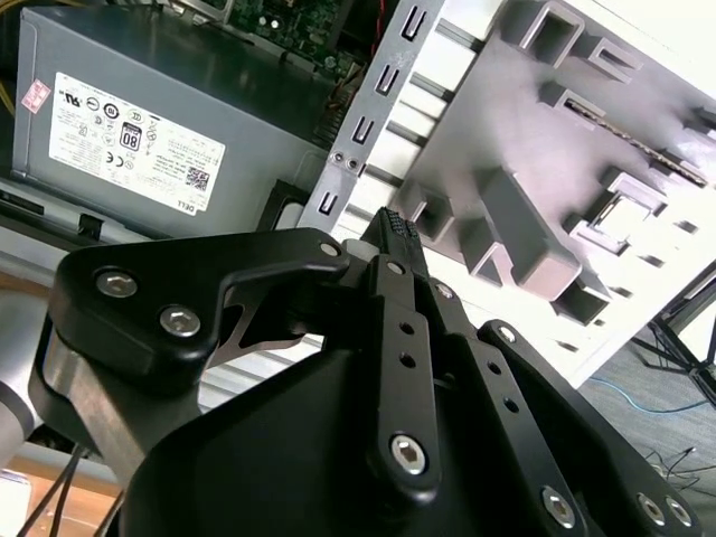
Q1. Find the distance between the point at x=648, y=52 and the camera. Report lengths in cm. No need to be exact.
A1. About 31 cm from the camera.

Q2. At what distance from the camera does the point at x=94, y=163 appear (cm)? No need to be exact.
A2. About 21 cm from the camera.

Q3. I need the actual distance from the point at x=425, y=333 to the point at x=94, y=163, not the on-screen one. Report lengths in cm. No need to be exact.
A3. Looks like 20 cm.

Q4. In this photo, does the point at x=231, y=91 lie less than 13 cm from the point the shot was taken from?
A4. nope

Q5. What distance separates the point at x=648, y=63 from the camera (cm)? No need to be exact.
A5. About 32 cm from the camera.

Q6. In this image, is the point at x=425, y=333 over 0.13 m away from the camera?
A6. nope

